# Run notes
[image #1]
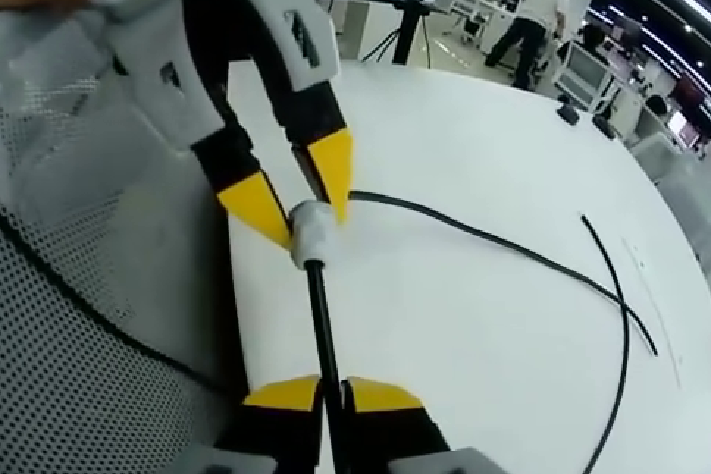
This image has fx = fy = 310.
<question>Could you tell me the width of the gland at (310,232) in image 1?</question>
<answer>Approximately 1.8 cm</answer>
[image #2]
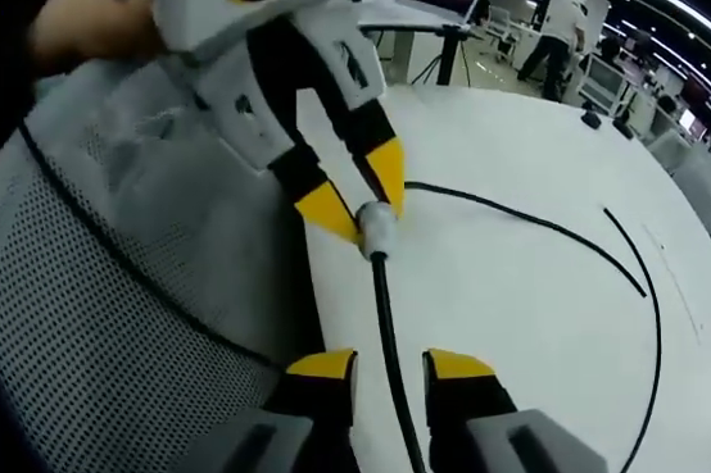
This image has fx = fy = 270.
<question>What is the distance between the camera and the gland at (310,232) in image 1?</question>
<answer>Approximately 13.0 cm</answer>
